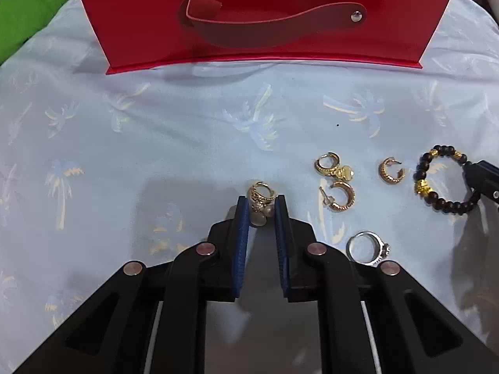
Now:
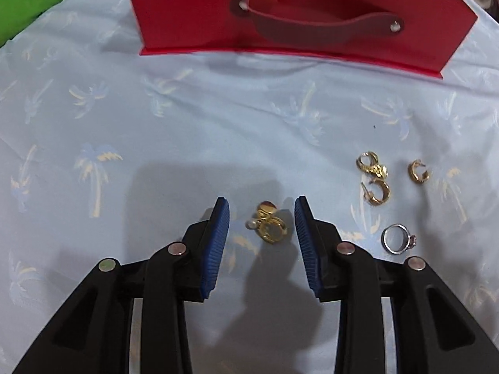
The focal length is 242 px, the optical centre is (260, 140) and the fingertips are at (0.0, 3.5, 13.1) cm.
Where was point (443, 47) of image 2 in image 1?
[417, 34]
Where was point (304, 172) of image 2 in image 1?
[252, 180]
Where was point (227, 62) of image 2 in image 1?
[182, 74]
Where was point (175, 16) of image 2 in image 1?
[131, 33]
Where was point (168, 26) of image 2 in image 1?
[127, 44]
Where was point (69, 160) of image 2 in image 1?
[42, 176]
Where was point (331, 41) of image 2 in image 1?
[281, 39]
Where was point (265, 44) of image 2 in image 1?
[221, 51]
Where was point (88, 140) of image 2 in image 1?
[58, 157]
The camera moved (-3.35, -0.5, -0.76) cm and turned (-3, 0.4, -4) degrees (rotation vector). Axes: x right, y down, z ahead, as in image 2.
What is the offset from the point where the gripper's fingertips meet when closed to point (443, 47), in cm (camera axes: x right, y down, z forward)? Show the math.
In image 1: (417, 34)
Lens distortion: too large to triangulate
Depth ≈ 18.4 cm
Right of the camera ≈ 19.0 cm
Down from the camera ≈ -9.7 cm
From the fingertips = (right, down, depth) − fingertips = (19.0, -9.7, 18.4) − (0.0, 3.5, 13.1) = (19.0, -13.2, 5.3) cm
If I closed now, would that point be between the fingertips? no
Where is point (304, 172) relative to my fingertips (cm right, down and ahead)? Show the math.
In image 1: (252, 180)
Lens distortion: small
Corrected for the turn = (252, 180) rotated by (3, -0.4, 4) degrees = (248, 166)
Disparity in x = 248 − 304 = -56 px
Pixels from centre = 248 − 260 = -12 px
Depth = (focal length × move right − pixels from centre × move ahead) ÷ disparity = (242 × (-3.35) − (-12) × (-0.76)) ÷ (-56) = (-810.7 − 9.12) ÷ (-56) = -819.82 ÷ (-56) = 14.6 cm
Right of the camera = (x − centre x) × depth ÷ focal length = (304 − 260) × 14.6 ÷ 242 = 2.7 cm
Down from the camera = (y − centre y) × depth ÷ focal length = (172 − 140) × 14.6 ÷ 242 = 1.9 cm
From the fingertips = (right, down, depth) − fingertips = (2.7, 1.9, 14.6) − (0.0, 3.5, 13.1) = (2.7, -1.6, 1.5) cm
If I closed now, would that point be between the fingertips? no
